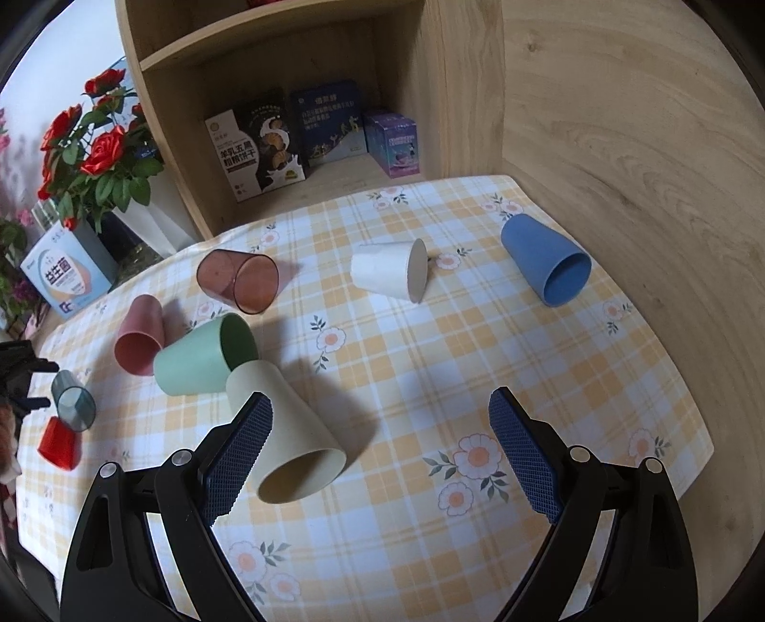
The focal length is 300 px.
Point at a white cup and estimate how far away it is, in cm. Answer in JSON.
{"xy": [390, 275], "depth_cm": 28.3}
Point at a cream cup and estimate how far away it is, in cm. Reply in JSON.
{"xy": [291, 439], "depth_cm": 17.2}
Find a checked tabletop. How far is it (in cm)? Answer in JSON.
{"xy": [478, 363], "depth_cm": 26.4}
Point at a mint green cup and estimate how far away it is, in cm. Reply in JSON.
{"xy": [203, 357], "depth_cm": 22.8}
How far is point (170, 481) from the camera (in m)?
0.057
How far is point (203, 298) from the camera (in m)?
0.373
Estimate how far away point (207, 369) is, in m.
0.229
